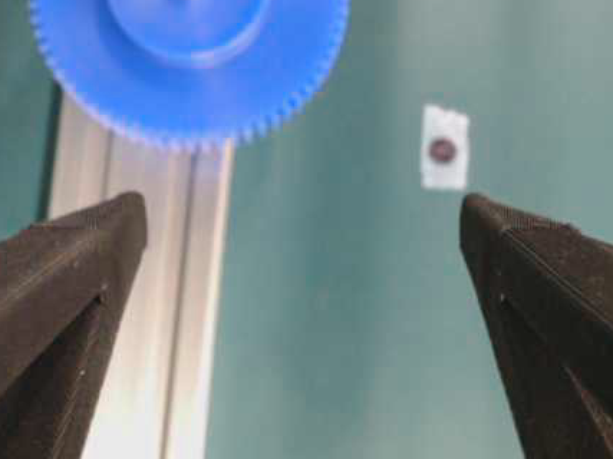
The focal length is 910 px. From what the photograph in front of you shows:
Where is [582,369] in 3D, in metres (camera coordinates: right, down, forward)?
(0.033, 0.017, 0.108)

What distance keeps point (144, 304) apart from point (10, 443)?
0.191 m

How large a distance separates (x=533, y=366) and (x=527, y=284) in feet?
0.052

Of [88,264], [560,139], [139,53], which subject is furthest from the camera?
[560,139]

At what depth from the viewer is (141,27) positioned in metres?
0.267

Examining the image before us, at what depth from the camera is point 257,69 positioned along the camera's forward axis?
276mm

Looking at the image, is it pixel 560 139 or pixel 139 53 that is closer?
pixel 139 53

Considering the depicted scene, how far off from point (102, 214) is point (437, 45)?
227 mm

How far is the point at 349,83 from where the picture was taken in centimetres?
34.4

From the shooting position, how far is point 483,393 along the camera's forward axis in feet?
1.079

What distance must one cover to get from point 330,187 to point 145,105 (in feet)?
0.281

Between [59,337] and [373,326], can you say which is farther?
[373,326]

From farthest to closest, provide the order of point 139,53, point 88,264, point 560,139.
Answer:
point 560,139 → point 139,53 → point 88,264

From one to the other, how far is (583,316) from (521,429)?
0.035m

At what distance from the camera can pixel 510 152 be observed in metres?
0.341

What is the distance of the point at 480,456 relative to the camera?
1.069 ft

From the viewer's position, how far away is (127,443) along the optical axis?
1.023 ft

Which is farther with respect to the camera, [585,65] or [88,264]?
[585,65]

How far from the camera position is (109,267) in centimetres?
14.6

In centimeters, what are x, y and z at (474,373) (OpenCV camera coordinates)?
(6.0, 5.2, 32.9)

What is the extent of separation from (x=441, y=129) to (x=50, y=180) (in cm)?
14.4

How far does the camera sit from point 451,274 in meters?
0.332

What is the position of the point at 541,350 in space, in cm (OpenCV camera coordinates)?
(3.5, 1.8, 13.7)
